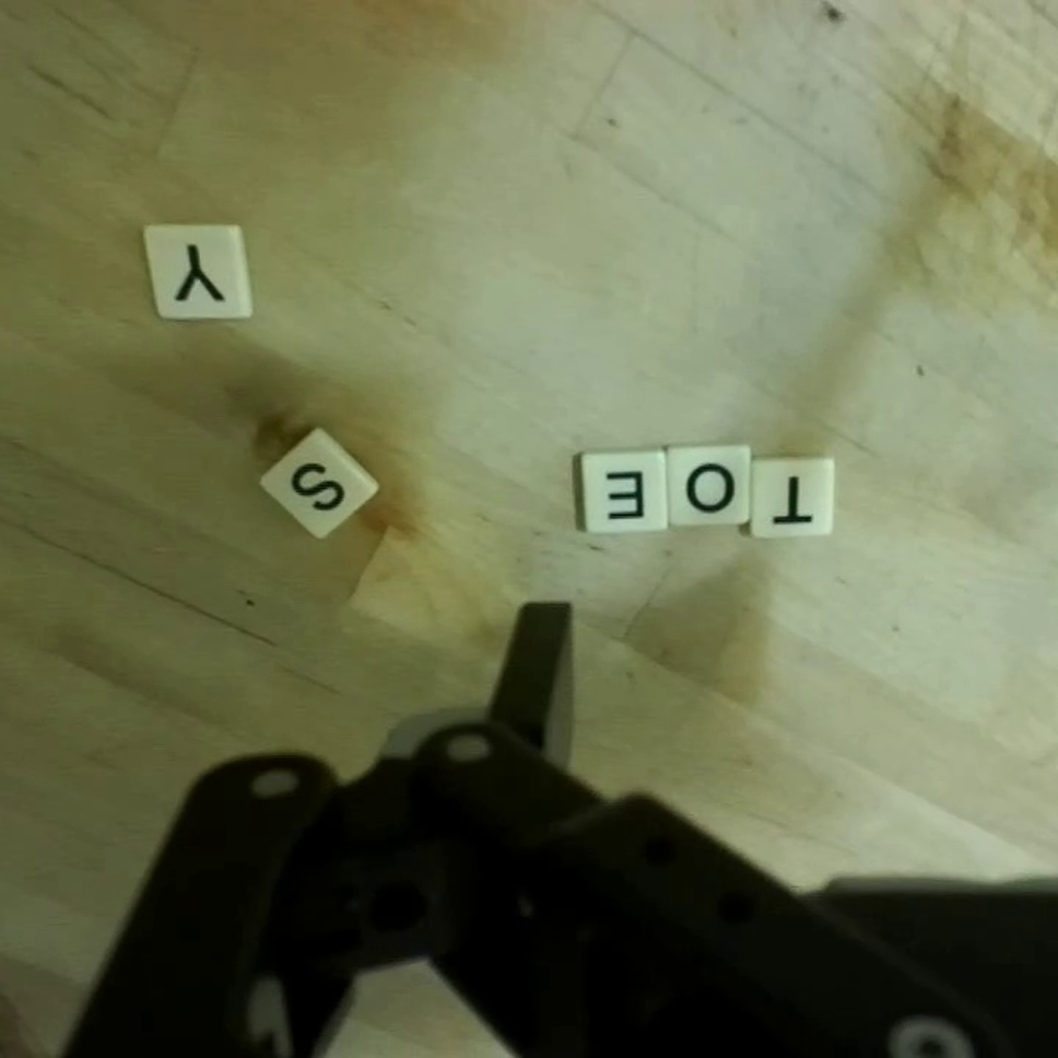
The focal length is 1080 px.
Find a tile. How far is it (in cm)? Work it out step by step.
Pixel: (316, 482)
Edges: (289, 453), (349, 516)
Span in pixels = sqrt((349 - 289)^2 + (516 - 453)^2) = 87 px
Actual span ≈ 1.9 cm
Distance from the camera = focal length * actual span / span in pixels = 1080 * 1.9 / 87 = 23.6 cm
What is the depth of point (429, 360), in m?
0.23
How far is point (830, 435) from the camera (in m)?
0.24
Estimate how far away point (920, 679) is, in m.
0.27
